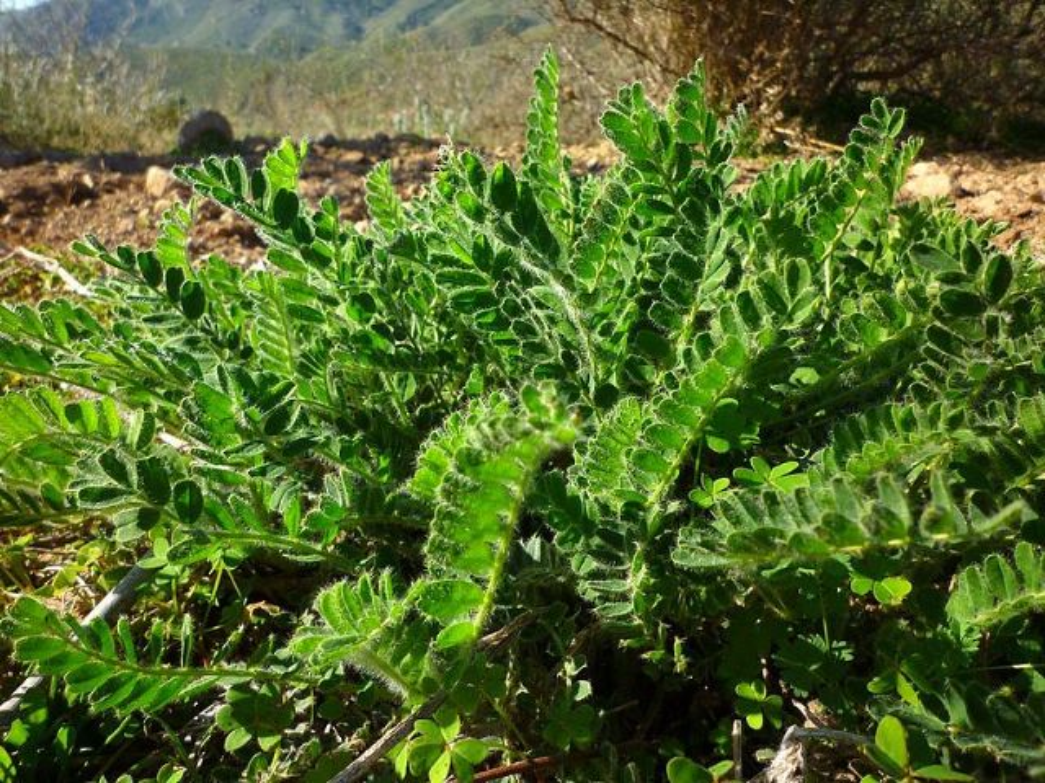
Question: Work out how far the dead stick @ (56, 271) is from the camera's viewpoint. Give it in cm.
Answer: Around 100.3 cm.

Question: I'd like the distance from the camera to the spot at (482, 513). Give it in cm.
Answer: About 59.7 cm from the camera.

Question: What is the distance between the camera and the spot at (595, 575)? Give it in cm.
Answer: Approximately 65.1 cm.

